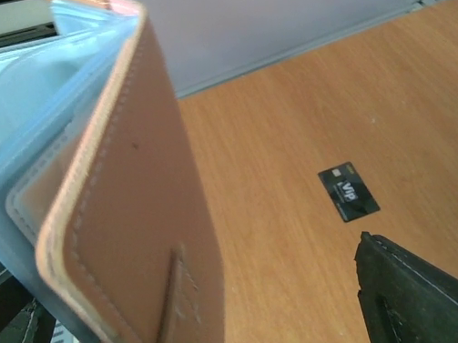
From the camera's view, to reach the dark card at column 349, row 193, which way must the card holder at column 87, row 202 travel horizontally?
right
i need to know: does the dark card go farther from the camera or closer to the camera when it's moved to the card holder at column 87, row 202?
closer
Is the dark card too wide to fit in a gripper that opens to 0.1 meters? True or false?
false
